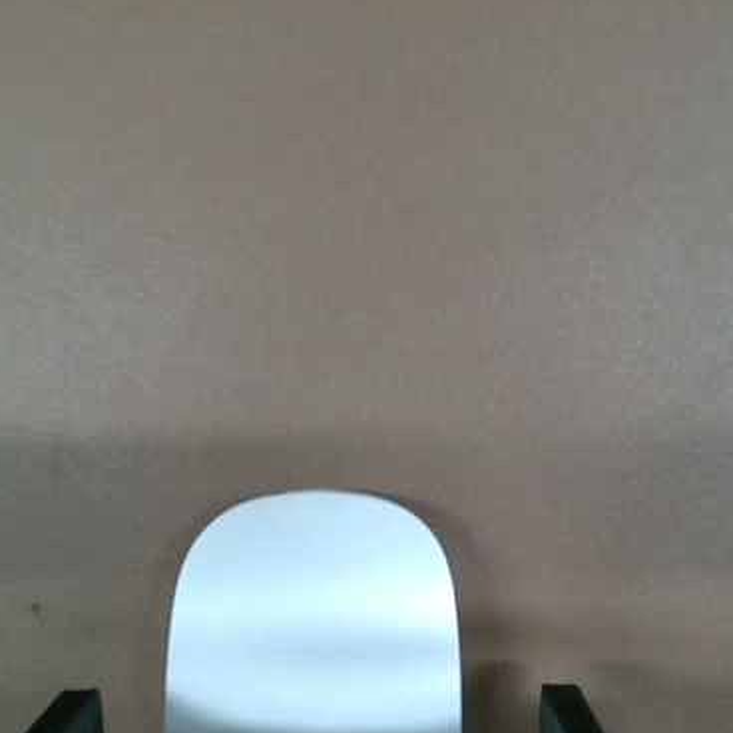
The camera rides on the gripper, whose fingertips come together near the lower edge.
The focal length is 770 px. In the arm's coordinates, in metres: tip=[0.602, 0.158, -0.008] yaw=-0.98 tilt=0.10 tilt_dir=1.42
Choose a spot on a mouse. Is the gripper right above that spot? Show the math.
Mouse: pixel (315, 686)
Where the gripper would land: (324, 704)
Error right in the image ~ 0.000 m
Error up in the image ~ 0.009 m
Image right, in the arm's axes = (cos(yaw), sin(yaw)) = (cos(-0.98), sin(-0.98)) = (0.557, -0.830)
Image up, in the arm's axes = (-sin(yaw), cos(yaw)) = (0.830, 0.557)
Move = error right * image right + error up * image up = 0.000 * (0.557, -0.830) + 0.009 * (0.830, 0.557) = (0.007, 0.005) m
Target = tip + move = (0.602, 0.158) + (0.007, 0.005) = (0.609, 0.163) m
Length of the move = sqrt(0.007**2 + 0.005**2) = 0.009 m
Lined up (within 0.02 m)? 0.009 < 0.02, so yes
